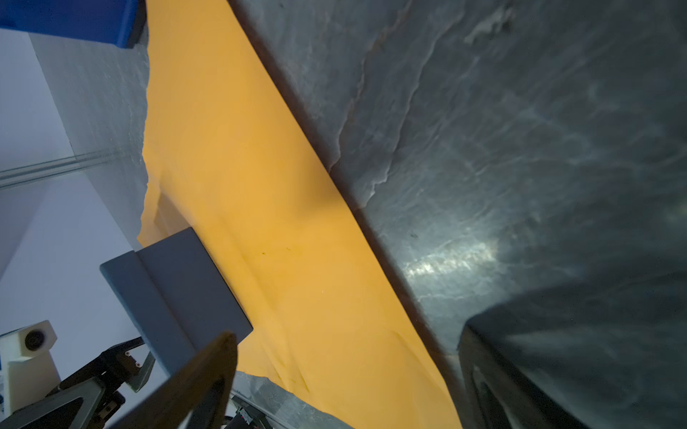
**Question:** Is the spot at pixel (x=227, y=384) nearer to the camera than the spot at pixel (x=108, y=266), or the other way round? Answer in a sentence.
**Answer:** It's the spot at pixel (x=227, y=384).

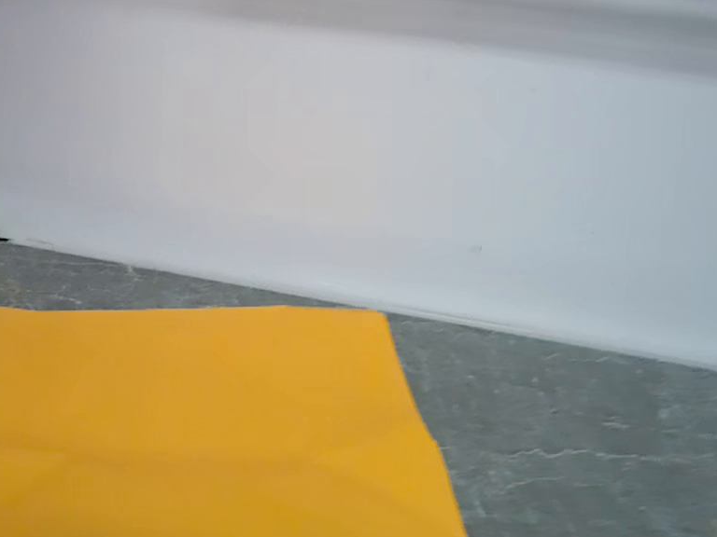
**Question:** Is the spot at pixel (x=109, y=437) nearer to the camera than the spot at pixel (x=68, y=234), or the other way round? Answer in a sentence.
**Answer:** It's the spot at pixel (x=109, y=437).

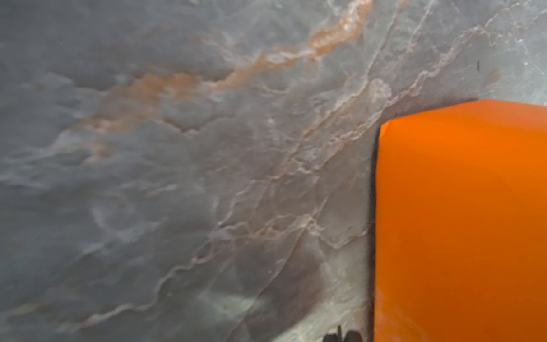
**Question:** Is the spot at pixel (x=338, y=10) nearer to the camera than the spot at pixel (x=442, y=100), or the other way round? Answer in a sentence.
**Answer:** It's the spot at pixel (x=338, y=10).

